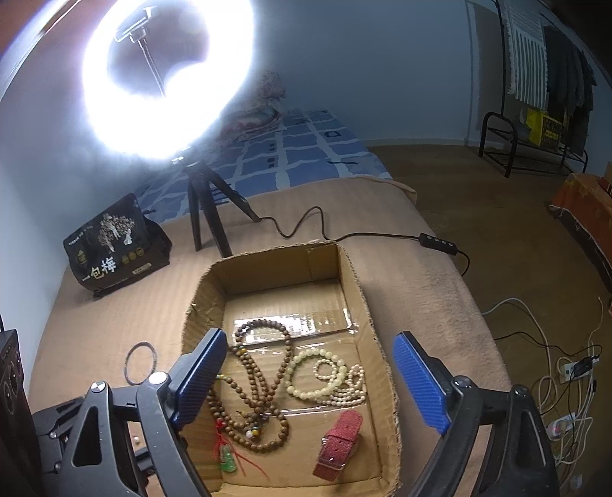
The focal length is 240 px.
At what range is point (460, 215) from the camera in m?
0.873

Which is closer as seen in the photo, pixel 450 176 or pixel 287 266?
pixel 287 266

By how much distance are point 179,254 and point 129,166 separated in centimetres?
86.1

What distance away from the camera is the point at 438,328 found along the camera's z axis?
0.238 meters

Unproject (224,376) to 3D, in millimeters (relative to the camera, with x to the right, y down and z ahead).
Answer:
(-91, 121, 225)

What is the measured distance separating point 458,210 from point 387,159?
0.618 m

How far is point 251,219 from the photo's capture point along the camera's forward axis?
44.4 cm

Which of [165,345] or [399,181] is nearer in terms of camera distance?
[165,345]

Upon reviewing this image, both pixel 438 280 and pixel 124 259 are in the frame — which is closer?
pixel 438 280

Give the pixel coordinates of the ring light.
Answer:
(168, 77)

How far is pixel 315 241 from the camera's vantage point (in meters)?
0.269

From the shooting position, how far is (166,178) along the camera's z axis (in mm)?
813

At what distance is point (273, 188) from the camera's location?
0.538 m

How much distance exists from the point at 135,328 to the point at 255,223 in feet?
0.957

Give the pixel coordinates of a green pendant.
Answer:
[228, 459]

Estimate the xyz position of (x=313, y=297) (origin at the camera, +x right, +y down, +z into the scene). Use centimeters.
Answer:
(0.7, 3.9, 29.0)

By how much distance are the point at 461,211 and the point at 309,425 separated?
1.074m

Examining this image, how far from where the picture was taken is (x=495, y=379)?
0.181 metres

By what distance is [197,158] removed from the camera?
280 mm
